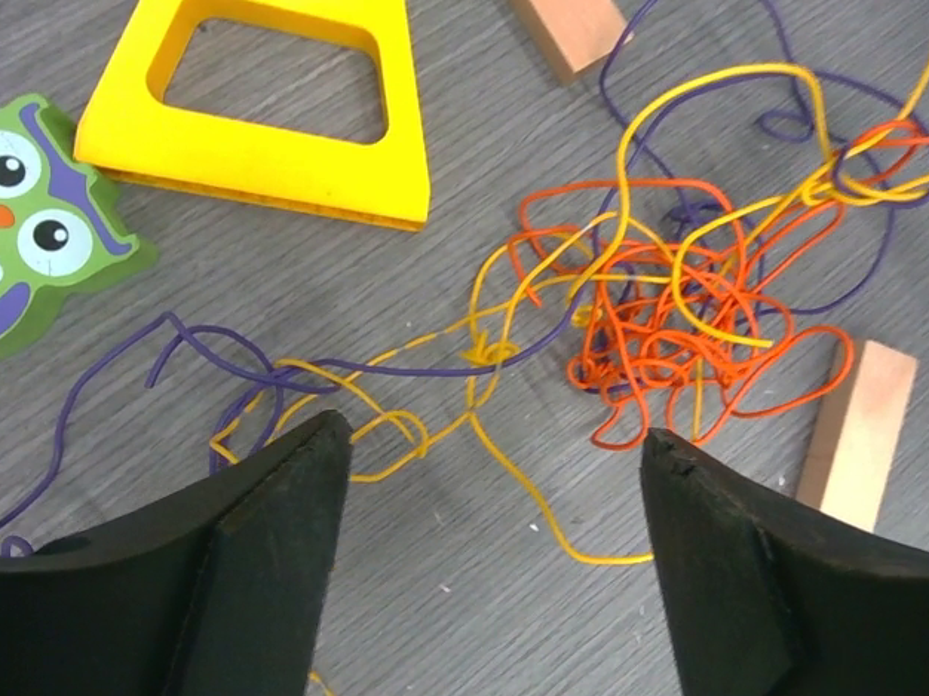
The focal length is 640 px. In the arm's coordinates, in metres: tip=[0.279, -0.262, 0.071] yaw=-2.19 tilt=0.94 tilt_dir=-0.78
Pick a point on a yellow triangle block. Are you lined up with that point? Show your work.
Yellow triangle block: pixel (162, 147)
Spot straight below the gripper: (455, 423)
Offset right in the picture: about -0.084 m
Offset up in the picture: about 0.076 m
Picture right, in the arm's axes = (cos(yaw), sin(yaw)) = (cos(-2.19), sin(-2.19)) = (-0.580, -0.814)
Picture up, in the arm's axes = (-sin(yaw), cos(yaw)) = (0.814, -0.580)
Move = offset right * picture right + offset up * picture up = -0.084 * (-0.580, -0.814) + 0.076 * (0.814, -0.580) = (0.111, 0.024) m
Goal = tip + move = (0.279, -0.262) + (0.111, 0.024) = (0.390, -0.238) m
Distance to move = sqrt(0.111^2 + 0.024^2) = 0.114 m
Lined up (within 0.02 m)? 0.114 >= 0.02, so no
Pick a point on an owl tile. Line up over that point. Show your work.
Owl tile: pixel (0, 233)
Spot straight below the gripper: (455, 423)
Offset right in the picture: about -0.121 m
Offset up in the picture: about 0.050 m
Picture right, in the arm's axes = (cos(yaw), sin(yaw)) = (cos(-2.19), sin(-2.19)) = (-0.580, -0.814)
Picture up, in the arm's axes = (-sin(yaw), cos(yaw)) = (0.814, -0.580)
Move = offset right * picture right + offset up * picture up = -0.121 * (-0.580, -0.814) + 0.050 * (0.814, -0.580) = (0.111, 0.069) m
Goal = tip + move = (0.279, -0.262) + (0.111, 0.069) = (0.390, -0.193) m
Distance to move = sqrt(0.111^2 + 0.069^2) = 0.131 m
Lined up to begin with (within 0.02 m)? 0.131 >= 0.02, so no
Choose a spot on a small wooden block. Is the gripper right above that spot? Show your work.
Small wooden block: pixel (865, 404)
Spot straight below the gripper: (455, 423)
Offset right in the picture: about 0.145 m
Offset up in the picture: about 0.005 m
Picture right, in the arm's axes = (cos(yaw), sin(yaw)) = (cos(-2.19), sin(-2.19)) = (-0.580, -0.814)
Picture up, in the arm's axes = (-sin(yaw), cos(yaw)) = (0.814, -0.580)
Move = offset right * picture right + offset up * picture up = 0.145 * (-0.580, -0.814) + 0.005 * (0.814, -0.580) = (-0.080, -0.121) m
Goal = tip + move = (0.279, -0.262) + (-0.080, -0.121) = (0.199, -0.383) m
Distance to move = sqrt((-0.080)^2 + (-0.121)^2) = 0.145 m
Lined up (within 0.02 m)? 0.145 >= 0.02, so no
